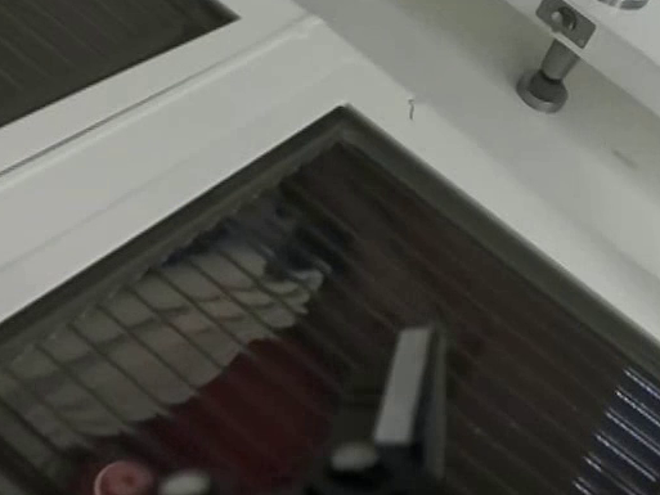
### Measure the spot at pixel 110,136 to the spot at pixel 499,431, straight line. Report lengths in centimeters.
Estimated: 18.6 cm.

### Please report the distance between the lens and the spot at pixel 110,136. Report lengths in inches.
Looks like 15.2 in.

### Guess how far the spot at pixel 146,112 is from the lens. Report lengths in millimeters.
It's about 397 mm away.

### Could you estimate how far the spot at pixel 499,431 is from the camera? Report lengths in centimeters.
Approximately 34.1 cm.

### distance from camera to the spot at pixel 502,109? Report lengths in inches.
Approximately 39.5 in.

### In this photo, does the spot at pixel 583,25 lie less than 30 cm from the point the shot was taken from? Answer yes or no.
no

